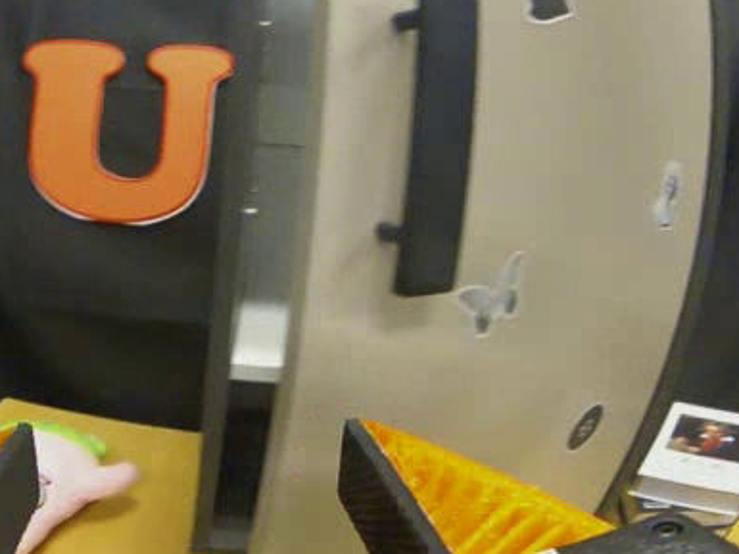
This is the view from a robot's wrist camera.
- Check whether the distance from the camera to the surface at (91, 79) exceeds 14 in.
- Yes
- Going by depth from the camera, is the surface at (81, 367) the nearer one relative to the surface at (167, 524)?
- No
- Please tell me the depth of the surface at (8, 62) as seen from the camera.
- 27.5 in
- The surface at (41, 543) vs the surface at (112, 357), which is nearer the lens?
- The surface at (41, 543)
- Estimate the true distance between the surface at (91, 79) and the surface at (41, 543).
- 26.4 in
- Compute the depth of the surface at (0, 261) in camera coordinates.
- 29.8 in
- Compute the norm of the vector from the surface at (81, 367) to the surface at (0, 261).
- 8.4 in
